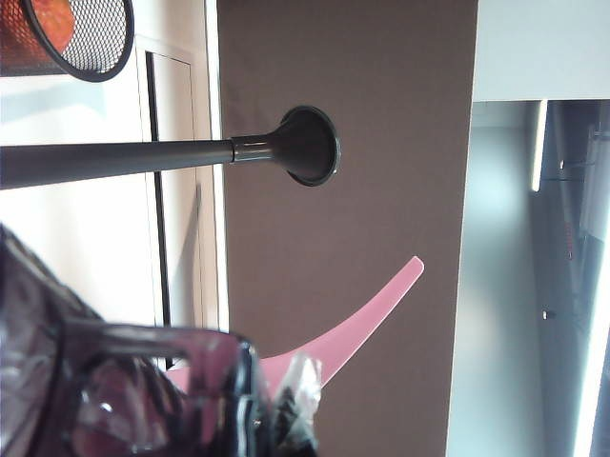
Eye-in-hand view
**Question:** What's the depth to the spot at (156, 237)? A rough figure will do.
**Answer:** Somewhere near 0.50 m.

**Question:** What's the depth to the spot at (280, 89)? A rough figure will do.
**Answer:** Somewhere near 0.57 m.

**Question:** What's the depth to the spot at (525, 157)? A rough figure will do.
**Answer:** Somewhere near 3.53 m.

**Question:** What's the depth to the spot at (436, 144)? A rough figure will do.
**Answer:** Somewhere near 0.52 m.

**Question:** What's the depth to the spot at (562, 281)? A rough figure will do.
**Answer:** Somewhere near 3.33 m.

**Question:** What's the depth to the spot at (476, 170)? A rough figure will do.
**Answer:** Somewhere near 3.67 m.

